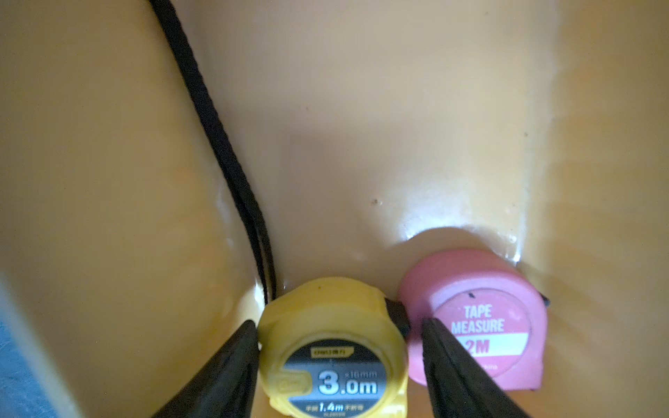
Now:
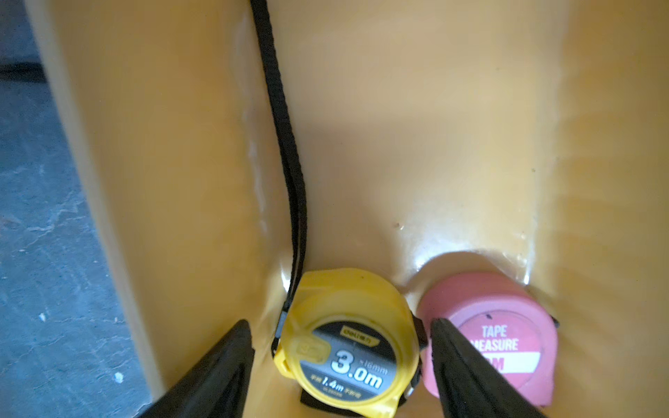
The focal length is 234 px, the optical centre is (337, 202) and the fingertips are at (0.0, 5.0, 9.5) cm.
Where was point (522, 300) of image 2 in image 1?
[509, 277]
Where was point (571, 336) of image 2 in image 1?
[562, 315]
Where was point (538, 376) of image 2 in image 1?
[526, 358]
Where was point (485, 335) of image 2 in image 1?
[468, 315]
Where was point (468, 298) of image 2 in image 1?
[451, 276]
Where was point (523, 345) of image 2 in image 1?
[510, 326]
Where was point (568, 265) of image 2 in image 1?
[562, 239]
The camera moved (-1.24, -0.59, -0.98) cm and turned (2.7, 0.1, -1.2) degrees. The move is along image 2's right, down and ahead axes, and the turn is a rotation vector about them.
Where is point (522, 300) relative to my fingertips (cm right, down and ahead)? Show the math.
Same point in image 1: (509, 277)
Lens distortion: small
Corrected for the turn = (509, 277) rotated by (-2.7, -0.1, 1.2) degrees = (510, 293)
Shift in x = 510 - 522 = -12 px
Pixels from centre = 510 - 337 = 173 px
Depth = (focal length * move right - pixels from centre * move ahead) / shift = (234 * (-1.24) - 173 * (-0.98)) / (-12) = (-290.16 - (-169.54)) / (-12) = -120.62 / (-12) = 10.1 cm
Right of the camera: about 8.0 cm
Down from the camera: about 3.9 cm
From the fingertips = (right, down, depth) - fingertips = (8.0, 3.9, 10.1) - (0.0, 5.0, 9.5) = (8.0, -1.1, 0.6) cm
Between the fingers? no
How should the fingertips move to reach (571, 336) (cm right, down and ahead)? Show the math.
Same point in image 1: (562, 315)
Lens distortion: small
Corrected for the turn = (562, 315) rotated by (-2.7, -0.1, 1.2) degrees = (564, 334)
Shift in x = 564 - 571 = -7 px, too small to triangulate
Estimated depth: about 10.7 cm
Right of the camera: about 10.7 cm
Down from the camera: about 5.8 cm
From the fingertips = (right, down, depth) - fingertips = (10.7, 5.8, 10.7) - (0.0, 5.0, 9.5) = (10.7, 0.8, 1.2) cm
Between the fingers? no
